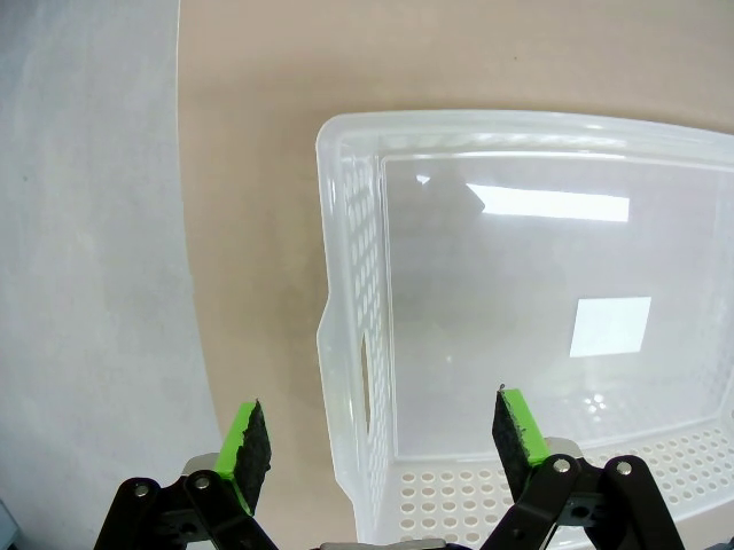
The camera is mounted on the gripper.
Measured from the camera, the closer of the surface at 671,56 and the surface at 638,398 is the surface at 671,56.
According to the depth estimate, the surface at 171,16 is 93.0 cm from the camera.
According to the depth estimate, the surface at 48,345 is 135.4 cm from the camera.
